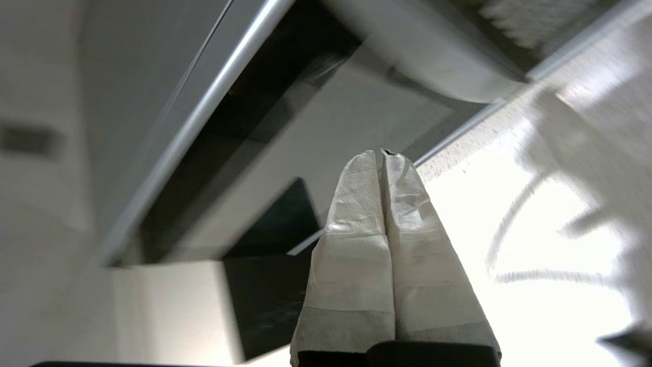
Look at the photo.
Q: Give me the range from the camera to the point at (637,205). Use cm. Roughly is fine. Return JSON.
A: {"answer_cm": 28}
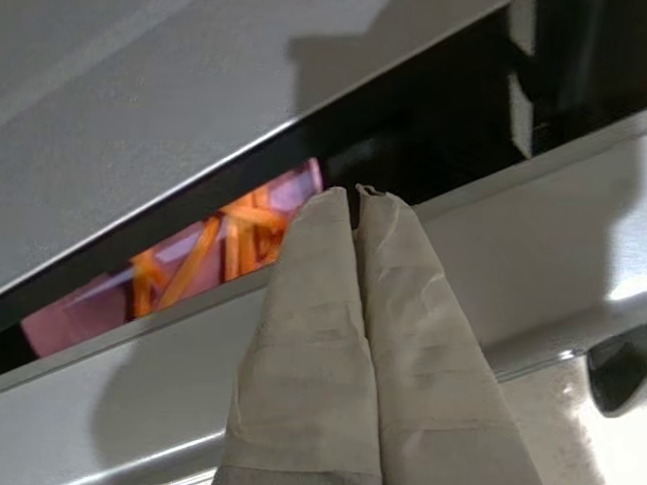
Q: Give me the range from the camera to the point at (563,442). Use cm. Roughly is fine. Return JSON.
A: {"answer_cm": 36}
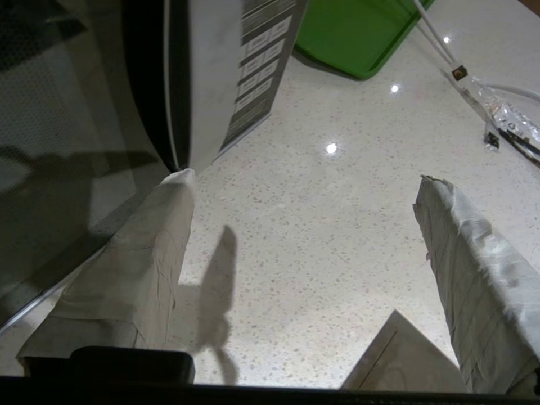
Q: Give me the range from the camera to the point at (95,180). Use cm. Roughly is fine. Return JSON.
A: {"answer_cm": 22}
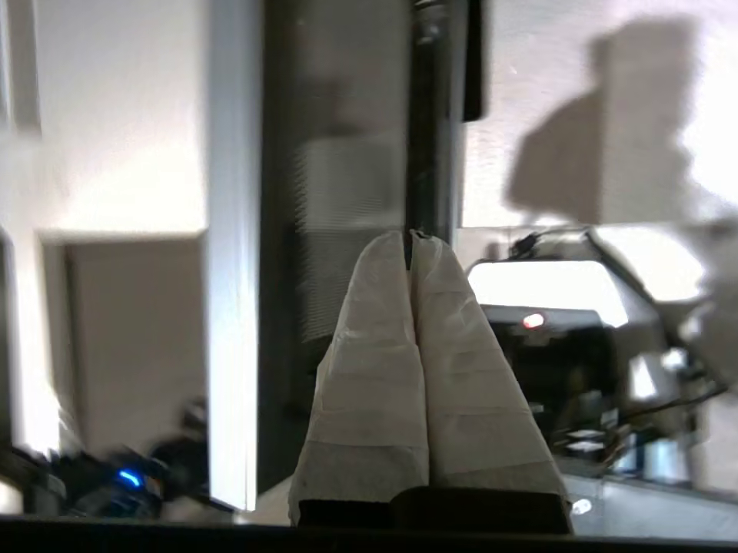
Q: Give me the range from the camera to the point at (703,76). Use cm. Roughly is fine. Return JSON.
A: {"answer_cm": 36}
